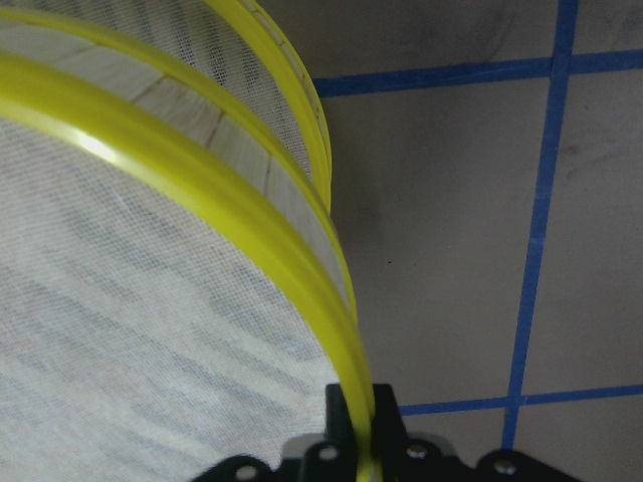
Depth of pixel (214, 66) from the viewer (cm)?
21.6

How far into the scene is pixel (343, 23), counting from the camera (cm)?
22.9

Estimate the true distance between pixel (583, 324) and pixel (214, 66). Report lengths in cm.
28.6

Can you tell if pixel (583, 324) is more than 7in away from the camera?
Yes.

